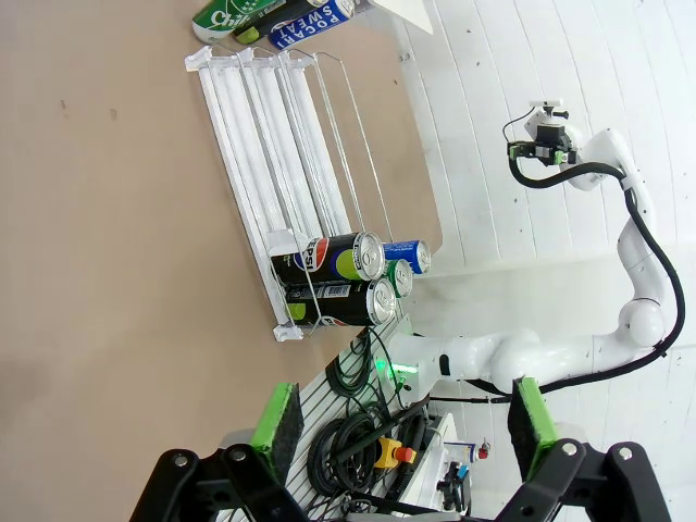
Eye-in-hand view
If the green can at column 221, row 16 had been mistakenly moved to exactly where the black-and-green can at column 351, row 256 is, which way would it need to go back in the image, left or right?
Left.
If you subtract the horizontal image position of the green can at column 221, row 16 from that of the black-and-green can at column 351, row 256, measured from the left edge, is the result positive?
Yes.
